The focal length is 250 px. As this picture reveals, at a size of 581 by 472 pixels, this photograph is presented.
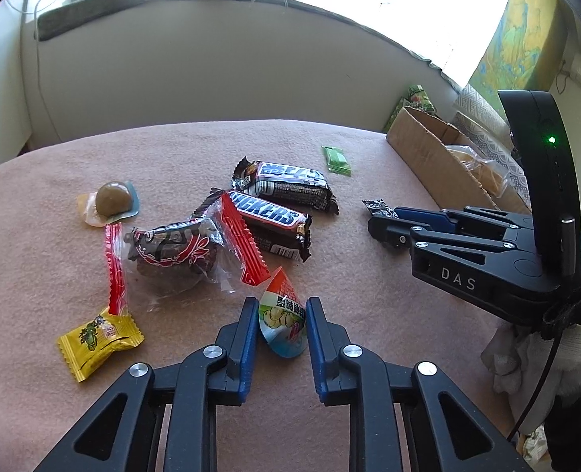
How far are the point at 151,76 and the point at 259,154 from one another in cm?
46.0

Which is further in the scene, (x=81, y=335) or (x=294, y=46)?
(x=294, y=46)

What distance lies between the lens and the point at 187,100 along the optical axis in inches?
20.12

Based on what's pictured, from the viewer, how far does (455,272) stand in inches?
3.64

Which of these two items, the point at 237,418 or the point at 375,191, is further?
the point at 375,191

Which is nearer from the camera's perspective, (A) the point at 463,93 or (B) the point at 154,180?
(B) the point at 154,180

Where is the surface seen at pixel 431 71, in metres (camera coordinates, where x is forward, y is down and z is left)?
(0.686, -0.639, -0.551)

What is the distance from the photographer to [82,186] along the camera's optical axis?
138mm

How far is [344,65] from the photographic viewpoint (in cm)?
59.8

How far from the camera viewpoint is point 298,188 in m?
0.174

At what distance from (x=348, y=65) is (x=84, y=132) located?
0.761 metres

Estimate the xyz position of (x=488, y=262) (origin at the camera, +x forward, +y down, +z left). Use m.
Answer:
(0.084, 0.011, -0.089)

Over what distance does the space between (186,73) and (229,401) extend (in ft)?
2.058

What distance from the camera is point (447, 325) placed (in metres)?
0.150

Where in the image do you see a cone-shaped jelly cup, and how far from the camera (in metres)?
[283, 320], 0.107 metres

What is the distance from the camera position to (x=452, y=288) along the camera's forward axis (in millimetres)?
95

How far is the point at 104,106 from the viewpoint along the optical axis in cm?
40.4

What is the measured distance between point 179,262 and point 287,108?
2.228ft
